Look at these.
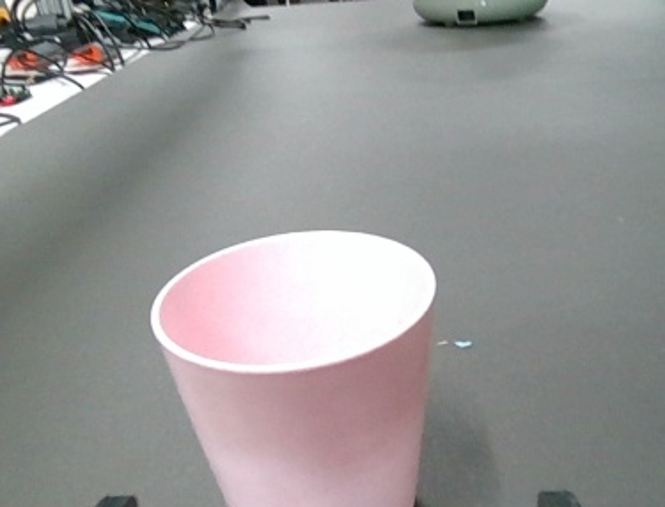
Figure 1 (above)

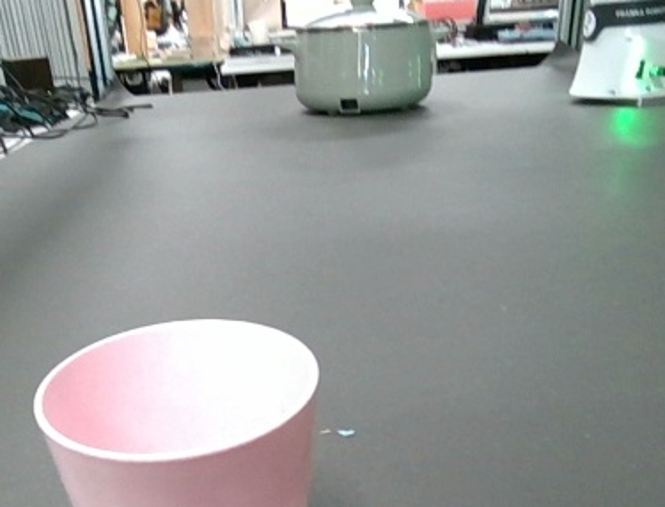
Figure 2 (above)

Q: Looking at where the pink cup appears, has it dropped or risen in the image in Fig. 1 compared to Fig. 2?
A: Risen.
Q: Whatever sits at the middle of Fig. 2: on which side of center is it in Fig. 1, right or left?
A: Right.
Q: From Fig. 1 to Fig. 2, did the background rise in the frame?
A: No.
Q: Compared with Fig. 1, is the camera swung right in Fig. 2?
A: Yes.
